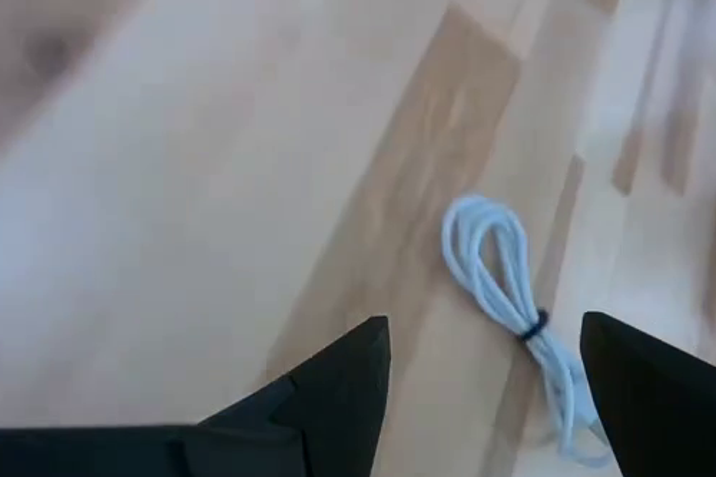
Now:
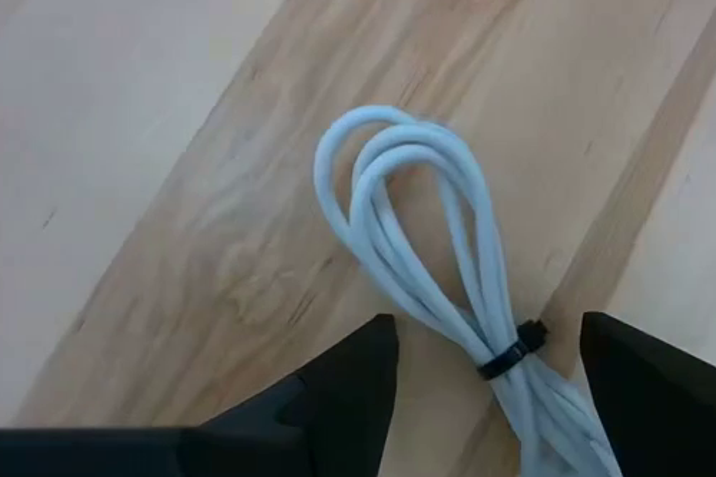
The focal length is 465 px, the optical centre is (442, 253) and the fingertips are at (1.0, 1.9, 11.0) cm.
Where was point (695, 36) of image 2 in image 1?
[565, 174]
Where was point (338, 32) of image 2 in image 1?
[402, 174]
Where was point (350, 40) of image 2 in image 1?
[406, 183]
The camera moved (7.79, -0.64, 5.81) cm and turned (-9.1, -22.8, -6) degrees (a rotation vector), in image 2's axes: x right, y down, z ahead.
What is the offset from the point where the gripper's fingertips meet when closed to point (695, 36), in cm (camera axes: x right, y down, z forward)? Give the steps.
Same point in image 1: (565, 174)
Lens distortion: small
With the camera's turn undone = (565, 174) rotated by (9.1, 22.8, 6) degrees = (828, 95)
Disparity in x = 828 − 695 = 133 px
Pixels from centre = 828 − 442 = 386 px
Depth = (focal length × move right − pixels from centre × move ahead) ÷ disparity = (465 × 7.79 − 386 × 5.81) ÷ 133 = (3622.35 − 2242.66) ÷ 133 = 1379.69 ÷ 133 = 10.4 cm
Right of the camera = (x − centre x) × depth ÷ focal length = (695 − 442) × 10.4 ÷ 465 = 5.7 cm
Down from the camera = (y − centre y) × depth ÷ focal length = (36 − 253) × 10.4 ÷ 465 = -4.9 cm
Offset = (right, down, depth) − fingertips = (5.7, -4.9, 10.4) − (1.0, 1.9, 11.0) = (4.7, -6.8, -0.6) cm
Between the fingers? no
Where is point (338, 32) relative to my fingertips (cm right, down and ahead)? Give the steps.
Same point in image 1: (402, 174)
Lens distortion: small
With the camera's turn undone = (402, 174) rotated by (9.1, 22.8, 6) degrees = (608, 94)
Disparity in x = 608 − 338 = 270 px
Pixels from centre = 608 − 442 = 166 px
Depth = (focal length × move right − pixels from centre × move ahead) ÷ disparity = (465 × 7.79 − 166 × 5.81) ÷ 270 = (3622.35 − 964.46) ÷ 270 = 2657.89 ÷ 270 = 9.8 cm
Right of the camera = (x − centre x) × depth ÷ focal length = (338 − 442) × 9.8 ÷ 465 = -2.2 cm
Down from the camera = (y − centre y) × depth ÷ focal length = (32 − 253) × 9.8 ÷ 465 = -4.7 cm
Offset = (right, down, depth) − fingertips = (-2.2, -4.7, 9.8) − (1.0, 1.9, 11.0) = (-3.2, -6.6, -1.2) cm
Between the fingers? no
